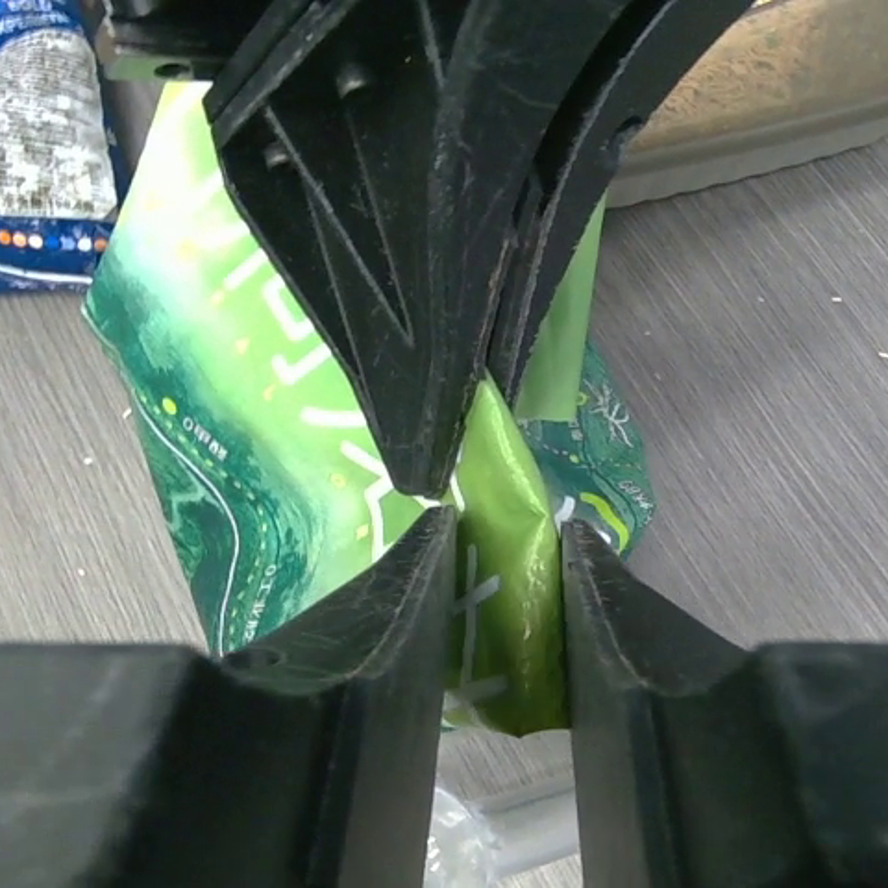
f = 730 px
For alignment with the green bag located at (280, 500), what lateral step should the arm take (m)? Left by 0.059 m
how much further does the gripper need to advance to be level with the green bag located at (280, 500)
Use m. Approx. 0.026 m
